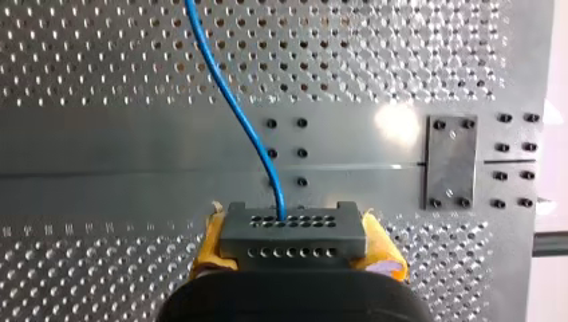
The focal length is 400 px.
How far does the dark grey connector block at (292, 236) lie from the point of view of this shot? Tell me briefly.
Looks like 10.9 cm.

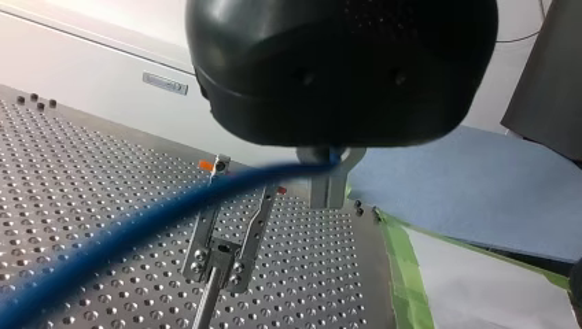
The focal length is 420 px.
How far does point (486, 302) lie from the point of view of this shot? Tell me briefly.
Looks like 51.2 cm.

